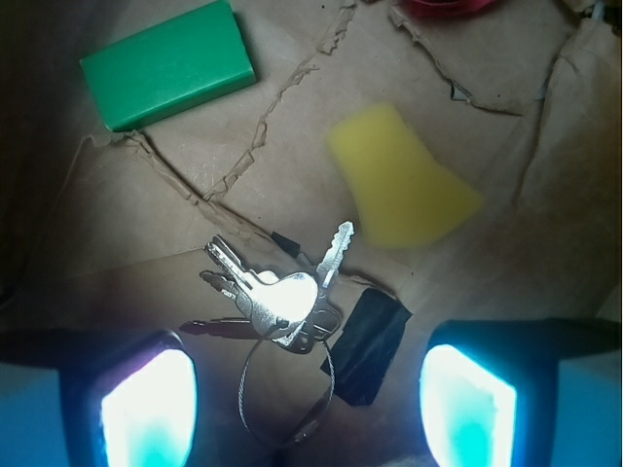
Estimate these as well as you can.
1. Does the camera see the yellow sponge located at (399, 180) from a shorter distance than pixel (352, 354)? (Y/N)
Y
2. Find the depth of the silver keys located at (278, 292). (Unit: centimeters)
13.4 cm
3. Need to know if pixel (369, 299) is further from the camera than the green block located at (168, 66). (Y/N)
Y
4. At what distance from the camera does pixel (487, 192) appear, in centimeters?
13.8 cm
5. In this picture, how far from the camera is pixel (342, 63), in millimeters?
131 mm
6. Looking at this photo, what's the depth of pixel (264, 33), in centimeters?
12.7 cm
